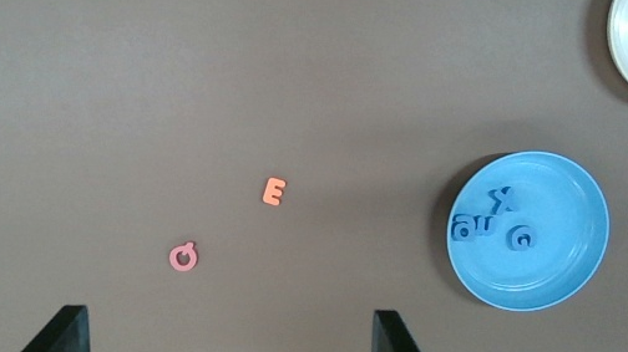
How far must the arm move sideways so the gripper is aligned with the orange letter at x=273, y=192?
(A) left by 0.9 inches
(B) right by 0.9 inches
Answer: (B)
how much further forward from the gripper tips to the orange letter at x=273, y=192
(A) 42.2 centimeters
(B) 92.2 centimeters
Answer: (A)
